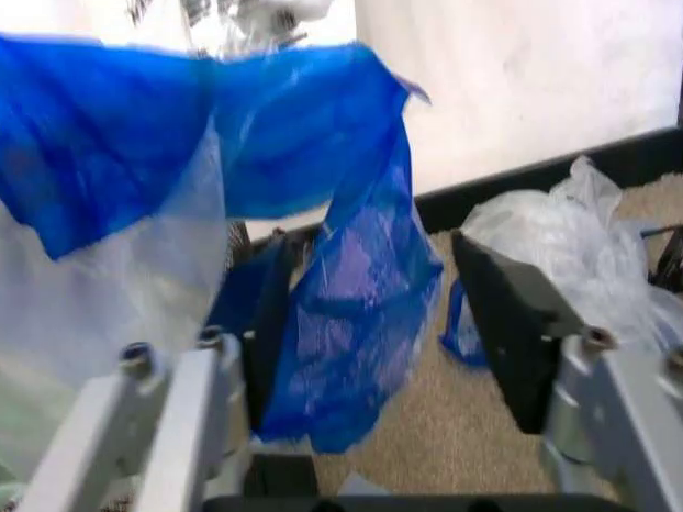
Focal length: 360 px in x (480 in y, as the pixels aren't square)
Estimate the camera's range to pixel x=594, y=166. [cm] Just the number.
45.9
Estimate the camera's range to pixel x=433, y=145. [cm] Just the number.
48.4
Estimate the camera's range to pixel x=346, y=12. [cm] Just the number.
37.8
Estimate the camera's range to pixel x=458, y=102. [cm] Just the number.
45.9
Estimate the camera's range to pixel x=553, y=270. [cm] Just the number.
26.3
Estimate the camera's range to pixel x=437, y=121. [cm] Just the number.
47.1
